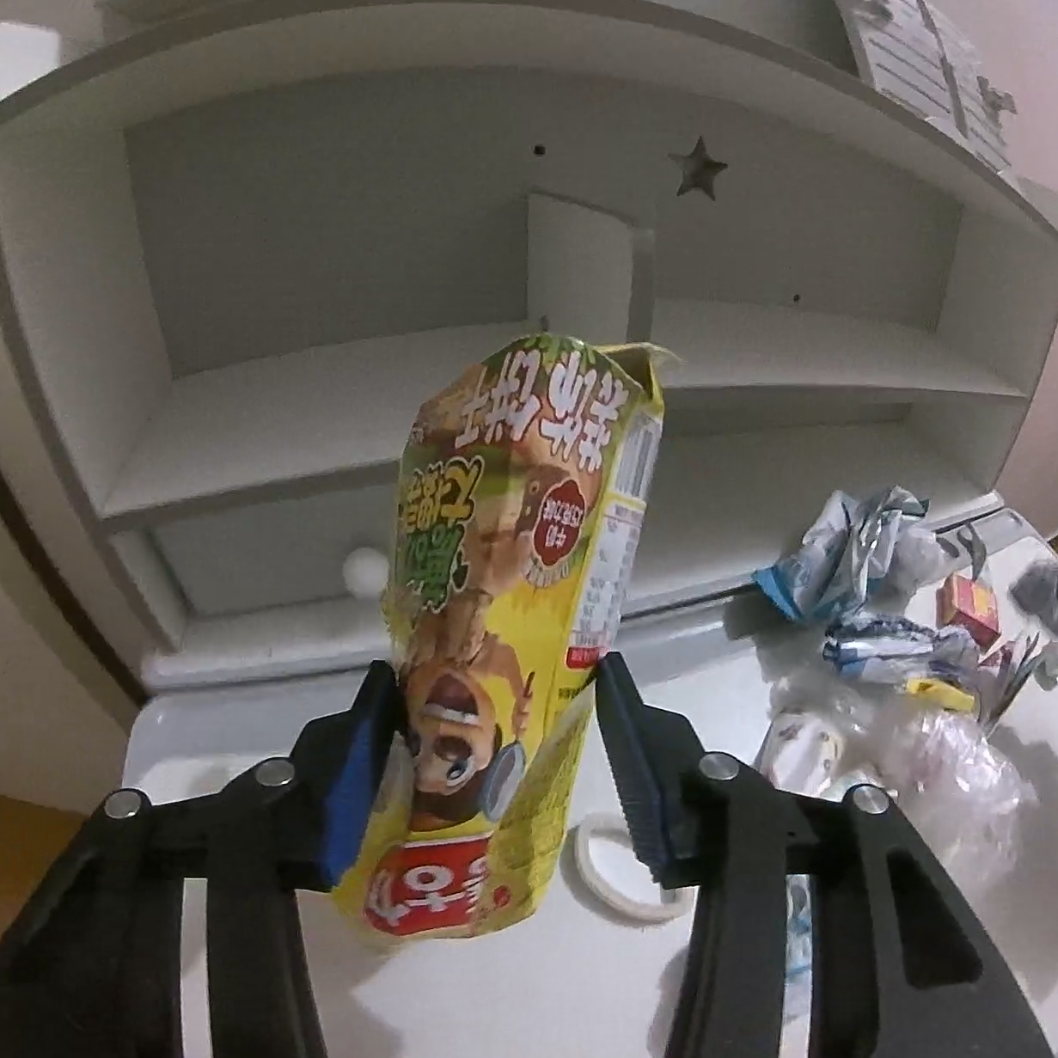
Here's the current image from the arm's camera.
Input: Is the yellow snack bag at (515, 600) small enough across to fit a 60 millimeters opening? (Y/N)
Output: Y.
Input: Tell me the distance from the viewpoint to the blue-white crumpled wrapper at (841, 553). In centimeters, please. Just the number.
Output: 25
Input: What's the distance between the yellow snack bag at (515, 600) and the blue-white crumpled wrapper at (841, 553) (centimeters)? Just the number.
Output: 25
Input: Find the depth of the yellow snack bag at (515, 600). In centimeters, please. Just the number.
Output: 10
